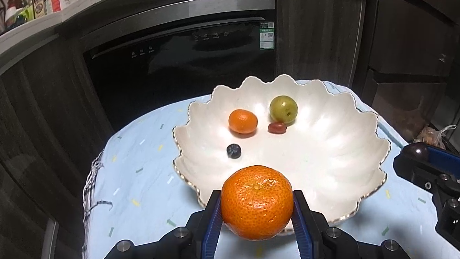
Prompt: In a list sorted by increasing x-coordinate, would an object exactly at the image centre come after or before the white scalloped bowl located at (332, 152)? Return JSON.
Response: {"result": "before"}

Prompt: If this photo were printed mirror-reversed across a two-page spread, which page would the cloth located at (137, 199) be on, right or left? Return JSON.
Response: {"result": "right"}

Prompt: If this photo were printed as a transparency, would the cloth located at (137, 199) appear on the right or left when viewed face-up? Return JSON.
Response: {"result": "left"}

